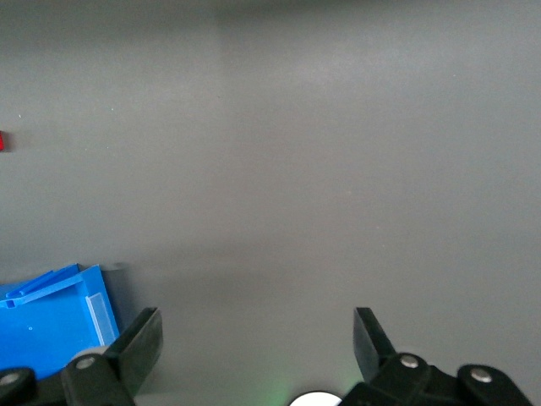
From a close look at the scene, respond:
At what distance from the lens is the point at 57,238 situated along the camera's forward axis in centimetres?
64.8

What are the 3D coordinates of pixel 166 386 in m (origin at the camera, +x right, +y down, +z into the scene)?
(-0.234, 0.399, 0.712)

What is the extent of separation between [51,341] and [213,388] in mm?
363

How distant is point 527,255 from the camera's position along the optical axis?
59.9 cm

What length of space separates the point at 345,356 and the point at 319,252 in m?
0.234

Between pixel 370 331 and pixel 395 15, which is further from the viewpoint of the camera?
pixel 395 15

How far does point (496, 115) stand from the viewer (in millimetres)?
549

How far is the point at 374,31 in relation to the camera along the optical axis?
0.532 metres

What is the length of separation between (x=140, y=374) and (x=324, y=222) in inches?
19.78

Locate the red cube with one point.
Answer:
[0,143]

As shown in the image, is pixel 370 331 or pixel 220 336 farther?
pixel 220 336

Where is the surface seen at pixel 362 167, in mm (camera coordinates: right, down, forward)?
(159, -66, 582)

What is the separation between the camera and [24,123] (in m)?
0.601

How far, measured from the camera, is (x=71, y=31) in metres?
0.560

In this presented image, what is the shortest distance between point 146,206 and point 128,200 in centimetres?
3.6

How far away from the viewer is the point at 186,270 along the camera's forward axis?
0.647 meters

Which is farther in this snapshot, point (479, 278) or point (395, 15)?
point (479, 278)

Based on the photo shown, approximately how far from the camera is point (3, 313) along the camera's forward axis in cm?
68.6
